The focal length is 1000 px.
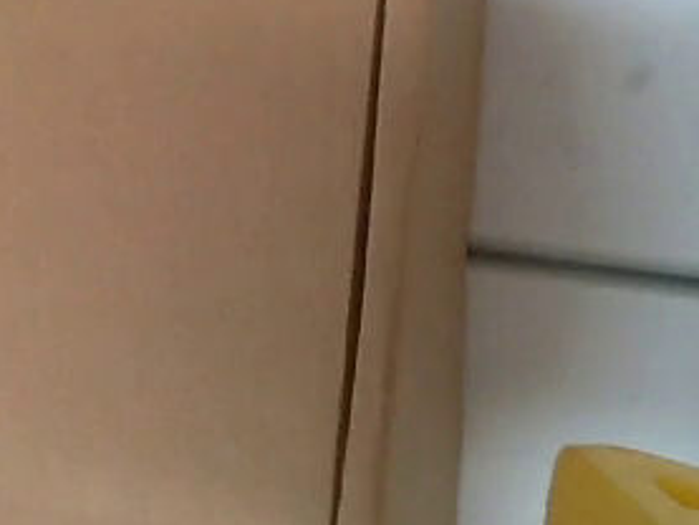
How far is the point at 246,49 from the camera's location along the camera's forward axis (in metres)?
0.190

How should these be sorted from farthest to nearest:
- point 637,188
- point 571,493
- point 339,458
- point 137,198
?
1. point 637,188
2. point 137,198
3. point 339,458
4. point 571,493

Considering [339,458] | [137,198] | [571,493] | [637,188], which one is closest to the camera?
[571,493]

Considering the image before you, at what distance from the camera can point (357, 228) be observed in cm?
17.5

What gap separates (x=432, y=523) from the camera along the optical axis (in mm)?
193

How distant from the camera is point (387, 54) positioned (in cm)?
18.0

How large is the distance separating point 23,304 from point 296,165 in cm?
6.3

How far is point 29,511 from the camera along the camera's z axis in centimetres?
18.5

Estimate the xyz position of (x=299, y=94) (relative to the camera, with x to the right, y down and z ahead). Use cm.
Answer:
(-0.9, -3.1, 18.4)

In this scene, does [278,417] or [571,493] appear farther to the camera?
[278,417]

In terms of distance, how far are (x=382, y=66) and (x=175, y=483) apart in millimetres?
82

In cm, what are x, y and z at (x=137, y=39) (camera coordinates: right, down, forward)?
(-4.4, -4.6, 20.0)

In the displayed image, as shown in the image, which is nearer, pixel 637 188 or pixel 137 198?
pixel 137 198

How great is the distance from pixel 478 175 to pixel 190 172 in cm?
6.9

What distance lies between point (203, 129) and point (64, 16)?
49 millimetres

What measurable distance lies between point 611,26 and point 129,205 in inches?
4.42

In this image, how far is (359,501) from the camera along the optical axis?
0.541 feet

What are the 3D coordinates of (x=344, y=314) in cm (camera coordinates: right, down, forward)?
(-0.1, 0.8, 17.2)

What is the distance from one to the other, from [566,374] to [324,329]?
6.1 centimetres

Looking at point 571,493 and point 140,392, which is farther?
point 140,392

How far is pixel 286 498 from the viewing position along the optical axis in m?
0.168

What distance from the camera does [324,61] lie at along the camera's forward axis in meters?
0.183

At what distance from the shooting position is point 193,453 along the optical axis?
0.576ft
